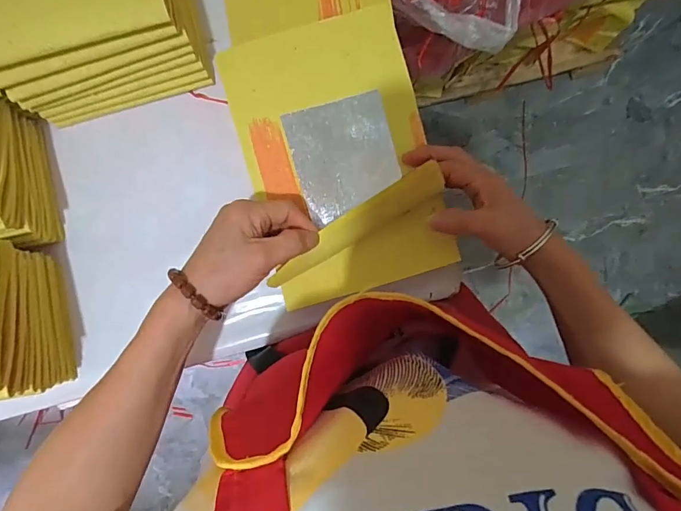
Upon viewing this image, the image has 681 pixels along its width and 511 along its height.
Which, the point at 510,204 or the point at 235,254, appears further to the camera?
the point at 510,204

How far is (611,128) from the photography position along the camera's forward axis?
1.36 m

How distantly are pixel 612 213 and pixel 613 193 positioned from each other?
0.07 metres

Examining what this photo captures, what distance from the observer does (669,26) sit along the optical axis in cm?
137.3

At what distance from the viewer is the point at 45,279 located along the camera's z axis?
0.38 meters

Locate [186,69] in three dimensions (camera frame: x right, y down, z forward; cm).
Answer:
(-14.0, -16.9, 38.2)

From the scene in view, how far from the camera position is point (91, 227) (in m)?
0.41

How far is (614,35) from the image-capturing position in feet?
3.75

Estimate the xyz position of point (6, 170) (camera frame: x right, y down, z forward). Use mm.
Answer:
(-278, -71, 346)

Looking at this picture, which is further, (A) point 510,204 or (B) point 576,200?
(B) point 576,200

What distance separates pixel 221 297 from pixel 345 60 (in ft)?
0.76

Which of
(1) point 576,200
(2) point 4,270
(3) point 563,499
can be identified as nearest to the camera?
(3) point 563,499

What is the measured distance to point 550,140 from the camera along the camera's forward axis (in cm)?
135.7

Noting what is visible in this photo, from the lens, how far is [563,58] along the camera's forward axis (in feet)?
4.14

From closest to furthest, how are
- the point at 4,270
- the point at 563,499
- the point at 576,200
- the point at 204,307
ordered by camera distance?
the point at 563,499 < the point at 204,307 < the point at 4,270 < the point at 576,200

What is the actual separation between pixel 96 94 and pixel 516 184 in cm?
122.4

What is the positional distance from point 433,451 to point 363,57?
0.33 m

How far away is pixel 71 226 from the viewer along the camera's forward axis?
0.40 meters

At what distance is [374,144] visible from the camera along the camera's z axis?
1.230ft

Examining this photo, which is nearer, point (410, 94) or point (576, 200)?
point (410, 94)

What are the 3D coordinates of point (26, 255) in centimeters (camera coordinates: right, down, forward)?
(-26.9, 0.0, 35.7)

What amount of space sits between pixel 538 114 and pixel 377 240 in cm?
121.7

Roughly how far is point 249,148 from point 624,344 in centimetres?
32.9
